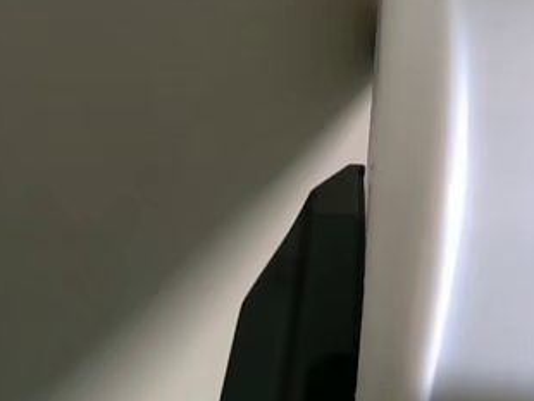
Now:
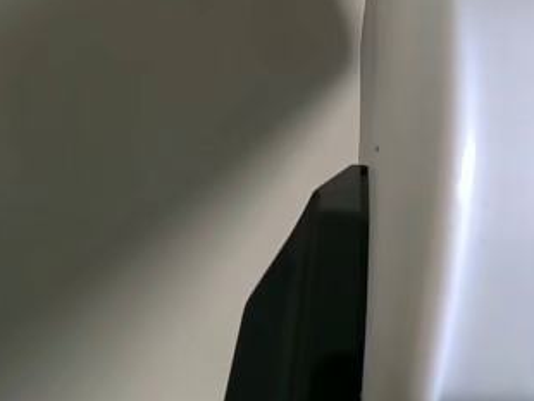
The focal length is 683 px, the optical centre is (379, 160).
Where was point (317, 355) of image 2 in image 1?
on the gripper
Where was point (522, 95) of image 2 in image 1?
moved
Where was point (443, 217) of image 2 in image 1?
moved
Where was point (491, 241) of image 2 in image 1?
moved
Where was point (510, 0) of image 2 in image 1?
moved
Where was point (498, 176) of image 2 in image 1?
moved
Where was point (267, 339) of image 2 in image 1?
on the gripper
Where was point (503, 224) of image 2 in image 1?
moved
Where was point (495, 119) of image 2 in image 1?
moved
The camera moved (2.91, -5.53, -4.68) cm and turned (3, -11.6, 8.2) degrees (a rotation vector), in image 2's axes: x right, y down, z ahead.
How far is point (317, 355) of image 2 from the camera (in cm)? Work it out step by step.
Match in image 1: it moves with the camera, so can't triangulate
Estimated depth: about 8.1 cm
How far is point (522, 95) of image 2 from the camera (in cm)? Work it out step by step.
Match in image 1: it moved, so can't triangulate
Estimated depth: about 6.2 cm
